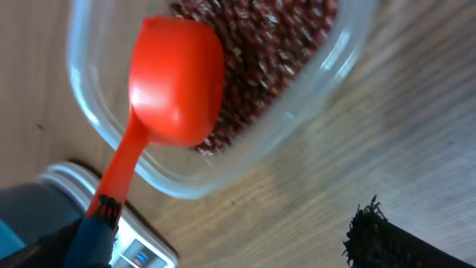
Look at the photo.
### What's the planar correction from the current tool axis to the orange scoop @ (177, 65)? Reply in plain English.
Before approaching the orange scoop @ (177, 65), the arm must first move 0.028m to the left and 0.053m up.

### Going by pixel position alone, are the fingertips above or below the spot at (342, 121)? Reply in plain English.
In the 2D image, the fingertips are below the spot at (342, 121).

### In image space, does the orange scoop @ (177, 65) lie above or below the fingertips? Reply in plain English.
The orange scoop @ (177, 65) appears above the fingertips in the photo.

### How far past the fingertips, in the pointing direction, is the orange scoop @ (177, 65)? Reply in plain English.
The gripper's remaining advance to be level with the orange scoop @ (177, 65) is 0.044m.

